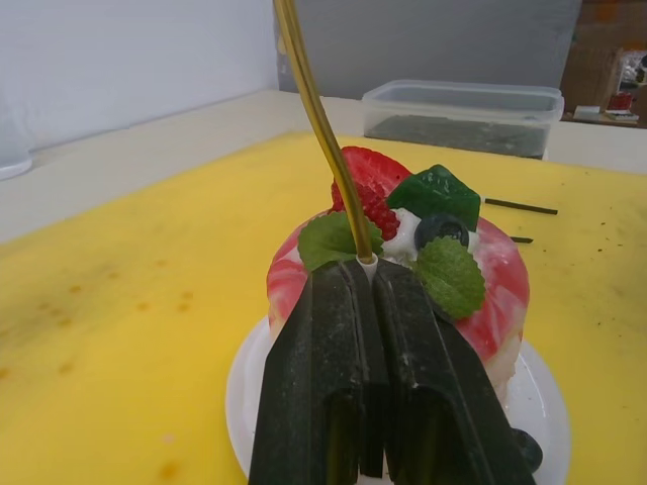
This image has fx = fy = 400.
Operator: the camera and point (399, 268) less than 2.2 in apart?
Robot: No.
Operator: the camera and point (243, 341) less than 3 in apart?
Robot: No.
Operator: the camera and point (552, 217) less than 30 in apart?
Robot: Yes.
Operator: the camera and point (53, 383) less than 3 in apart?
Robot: No.
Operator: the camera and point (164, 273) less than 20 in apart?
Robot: Yes.
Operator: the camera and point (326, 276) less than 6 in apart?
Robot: Yes.
